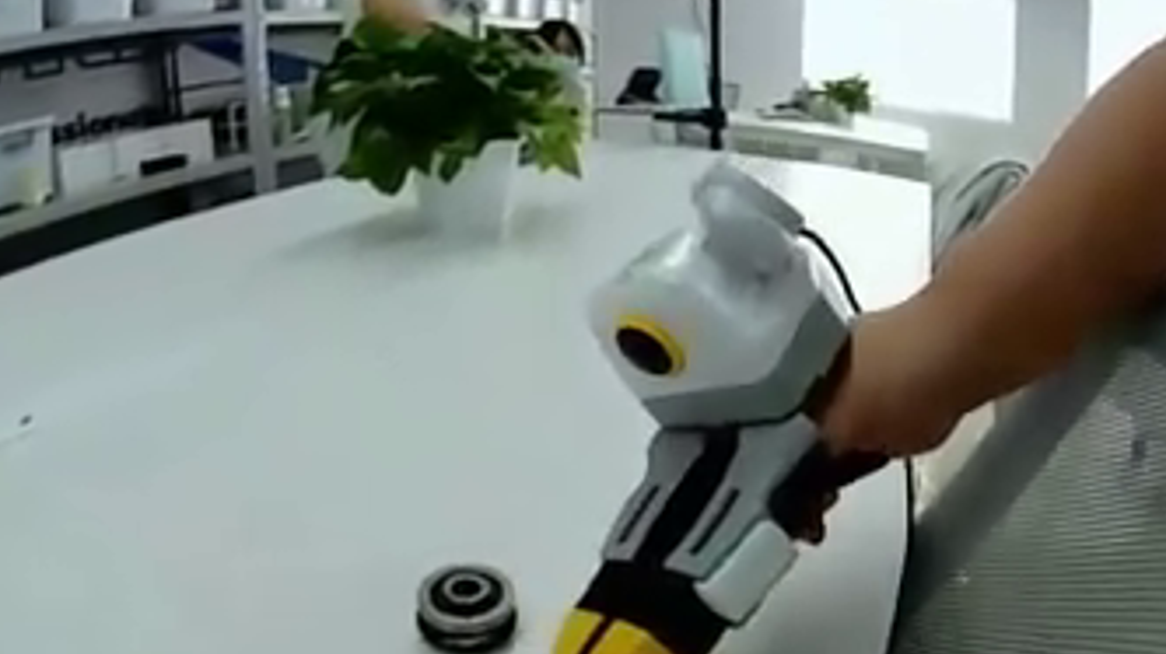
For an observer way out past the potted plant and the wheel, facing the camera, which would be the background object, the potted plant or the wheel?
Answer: the wheel
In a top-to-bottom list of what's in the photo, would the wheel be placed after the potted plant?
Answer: yes
